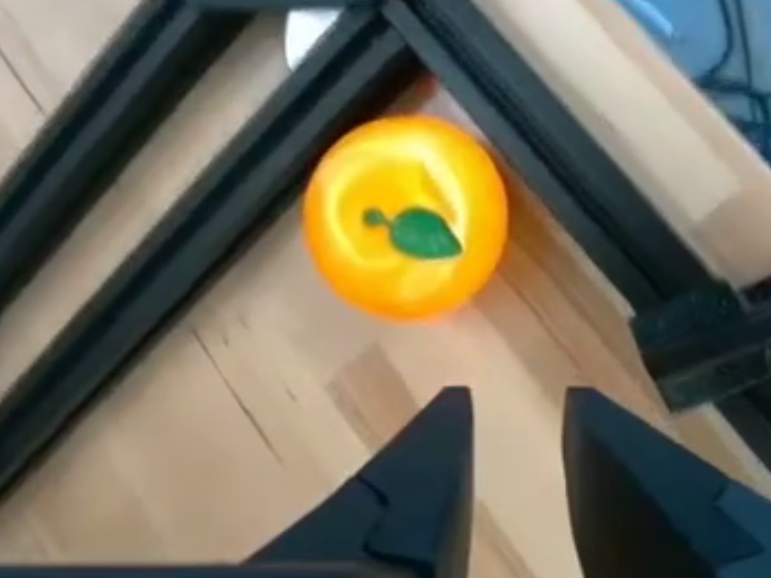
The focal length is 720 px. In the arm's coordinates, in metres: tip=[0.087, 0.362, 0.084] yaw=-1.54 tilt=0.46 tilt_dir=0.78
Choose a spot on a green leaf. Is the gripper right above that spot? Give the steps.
Green leaf: pixel (423, 239)
Going straight down, the gripper lands at: (610, 364)
Error right in the image: about -0.037 m
Error up in the image: about 0.032 m
Image right, in the arm's axes = (cos(yaw), sin(yaw)) = (cos(-1.54), sin(-1.54)) = (0.031, -1.000)
Image up, in the arm's axes = (-sin(yaw), cos(yaw)) = (1.000, 0.031)
Move = error right * image right + error up * image up = -0.037 * (0.031, -1.000) + 0.032 * (1.000, 0.031) = (0.031, 0.038) m
Goal = tip + move = (0.087, 0.362) + (0.031, 0.038) = (0.118, 0.400) m
Length of the move = sqrt(0.031^2 + 0.038^2) = 0.049 m
Lined up (within 0.02 m)? 0.049 >= 0.02, so no
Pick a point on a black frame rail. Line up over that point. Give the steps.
Black frame rail: pixel (412, 27)
Going straight down, the gripper lands at: (610, 364)
Error right in the image: about -0.048 m
Error up in the image: about 0.090 m
Image right, in the arm's axes = (cos(yaw), sin(yaw)) = (cos(-1.54), sin(-1.54)) = (0.031, -1.000)
Image up, in the arm's axes = (-sin(yaw), cos(yaw)) = (1.000, 0.031)
Move = error right * image right + error up * image up = -0.048 * (0.031, -1.000) + 0.090 * (1.000, 0.031) = (0.089, 0.051) m
Goal = tip + move = (0.087, 0.362) + (0.089, 0.051) = (0.176, 0.413) m
Length of the move = sqrt(0.089^2 + 0.051^2) = 0.103 m
Already lined up (within 0.02 m)? 0.103 >= 0.02, so no
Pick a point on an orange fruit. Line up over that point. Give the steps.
Orange fruit: pixel (403, 201)
Going straight down, the gripper lands at: (610, 364)
Error right in the image: about -0.042 m
Error up in the image: about 0.041 m
Image right, in the arm's axes = (cos(yaw), sin(yaw)) = (cos(-1.54), sin(-1.54)) = (0.031, -1.000)
Image up, in the arm's axes = (-sin(yaw), cos(yaw)) = (1.000, 0.031)
Move = error right * image right + error up * image up = -0.042 * (0.031, -1.000) + 0.041 * (1.000, 0.031) = (0.040, 0.043) m
Goal = tip + move = (0.087, 0.362) + (0.040, 0.043) = (0.127, 0.405) m
Length of the move = sqrt(0.040^2 + 0.043^2) = 0.059 m
Already lined up (within 0.02 m)? 0.059 >= 0.02, so no
